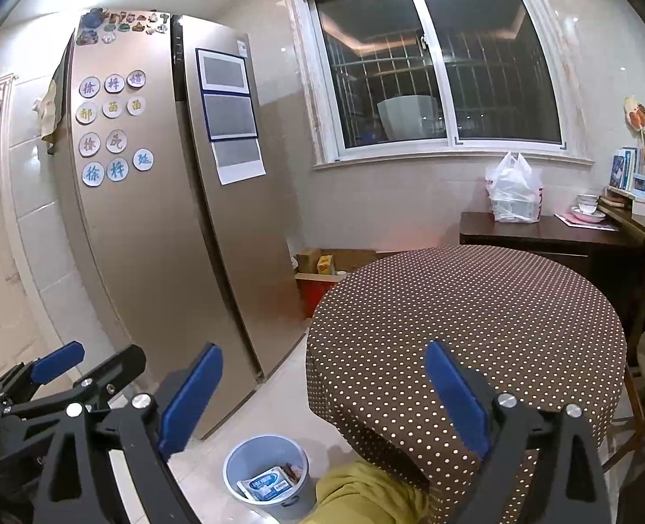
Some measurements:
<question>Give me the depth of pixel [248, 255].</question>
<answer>~114.6 cm</answer>
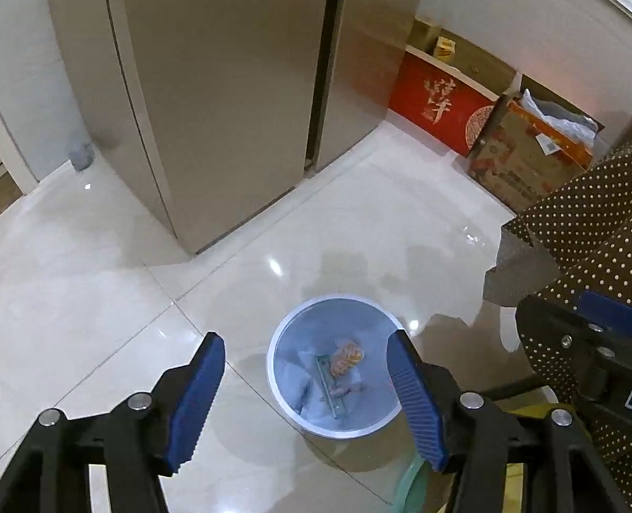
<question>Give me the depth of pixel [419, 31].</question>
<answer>~99.6 cm</answer>
